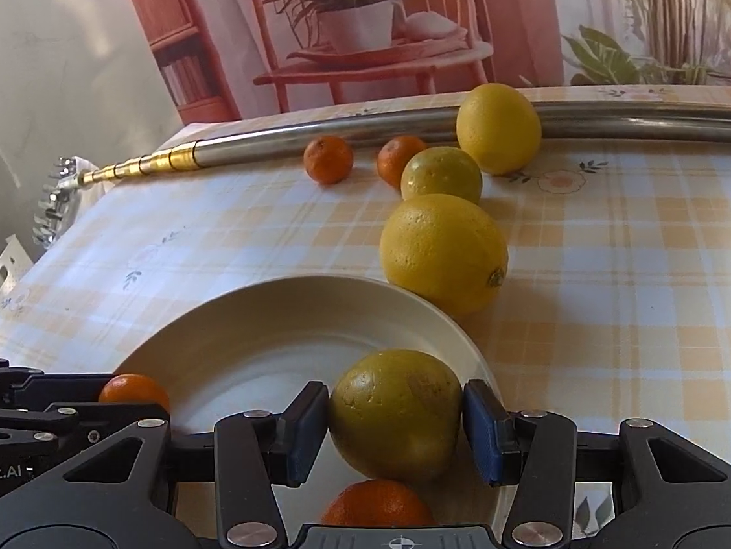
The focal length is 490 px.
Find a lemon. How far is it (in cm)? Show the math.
Position in the image: (499, 125)
Edges: (467, 95), (530, 160)
Size in the image = sqrt((530 - 467)^2 + (160 - 95)^2) = 91 px
Physical size ≈ 5.8 cm
Depth = focal length * physical size / size in the image = 490 * 5.8 / 91 = 31.2 cm
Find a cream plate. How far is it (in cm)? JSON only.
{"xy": [243, 351], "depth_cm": 23.4}
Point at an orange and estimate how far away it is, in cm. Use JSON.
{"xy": [376, 503], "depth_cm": 12.0}
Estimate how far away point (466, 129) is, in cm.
29.7
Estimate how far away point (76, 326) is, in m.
0.307
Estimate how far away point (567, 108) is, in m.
0.313
